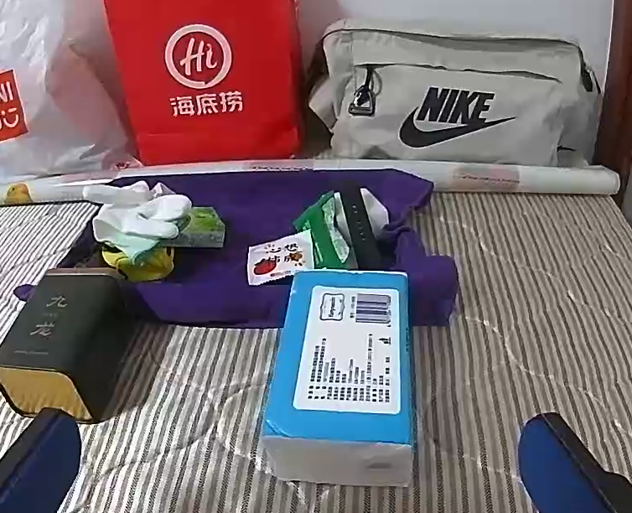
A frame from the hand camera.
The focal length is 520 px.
Euclidean point column 498, row 242–the blue tissue pack at column 349, row 359 (meters) = 0.272
nearer of point column 498, row 242 and the blue tissue pack at column 349, row 359 = blue tissue pack at column 349, row 359
true distance point column 269, row 254 to point column 463, row 111 (meters) = 0.293
farther from camera (point column 231, row 334 vs point column 605, row 106) = point column 605, row 106
camera depth of point column 463, row 111 (meters) = 0.582
point column 269, row 254 z distance from camera (meters) = 0.492
distance from camera to point column 530, row 215 (meters) = 0.564
